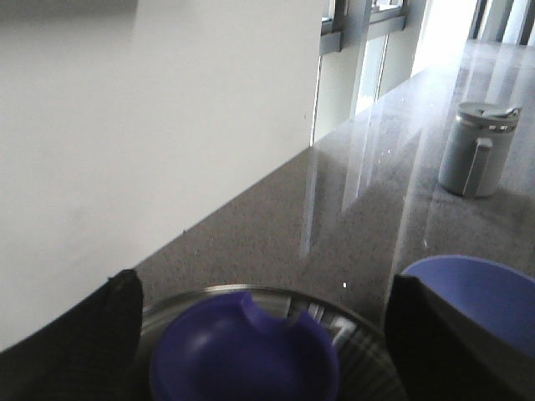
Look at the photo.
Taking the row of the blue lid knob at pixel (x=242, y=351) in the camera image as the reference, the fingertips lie above it.
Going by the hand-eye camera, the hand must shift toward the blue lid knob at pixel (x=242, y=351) down.
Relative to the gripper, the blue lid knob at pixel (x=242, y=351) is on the left.
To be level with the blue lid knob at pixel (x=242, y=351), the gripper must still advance 0.05 meters.
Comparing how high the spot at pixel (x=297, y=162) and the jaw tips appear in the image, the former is higher.
